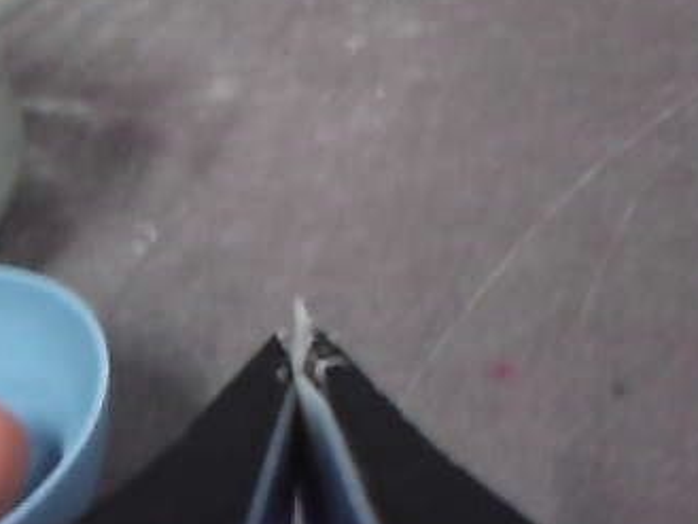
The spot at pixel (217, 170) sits 17.2in from the camera.
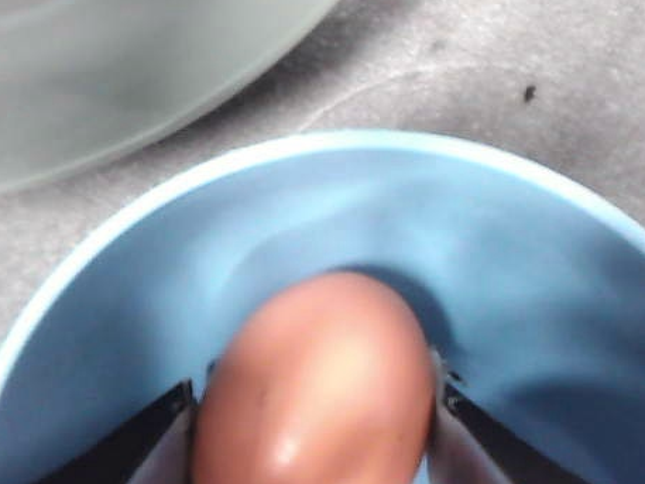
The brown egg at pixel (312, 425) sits 4.1in from the camera.
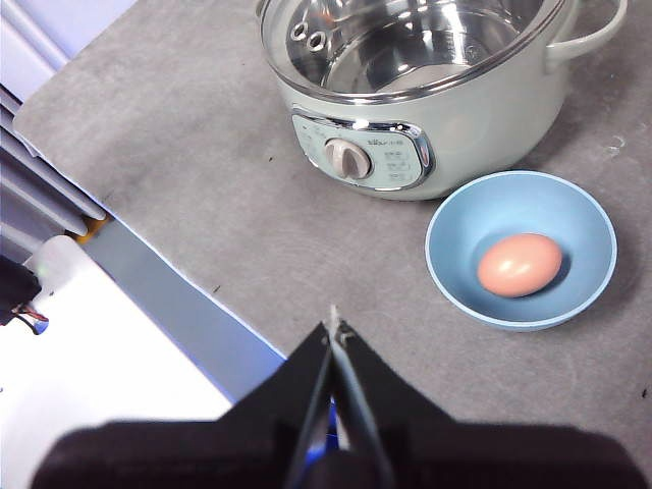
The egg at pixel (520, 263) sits 12.8in from the camera.
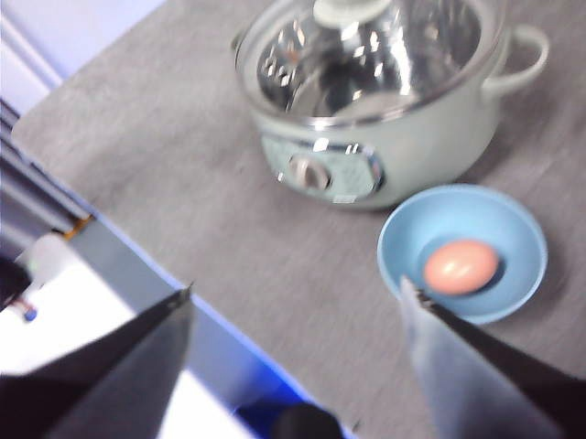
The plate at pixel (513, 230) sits 13.3in from the camera.
